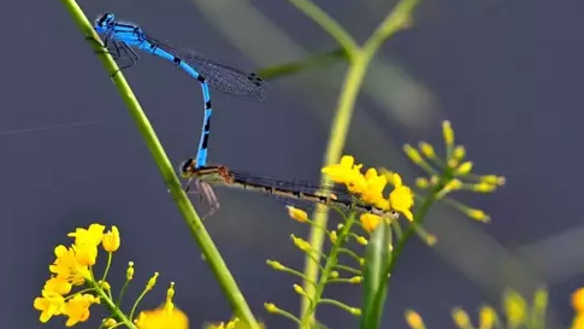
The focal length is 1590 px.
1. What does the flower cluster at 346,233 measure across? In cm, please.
1.6 cm
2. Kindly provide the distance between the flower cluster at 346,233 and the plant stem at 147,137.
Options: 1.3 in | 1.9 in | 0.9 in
1.3 in
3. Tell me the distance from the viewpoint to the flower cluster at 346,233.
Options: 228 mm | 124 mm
228 mm
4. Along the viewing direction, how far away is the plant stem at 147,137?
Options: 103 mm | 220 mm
220 mm
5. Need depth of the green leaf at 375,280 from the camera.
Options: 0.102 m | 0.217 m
0.217 m
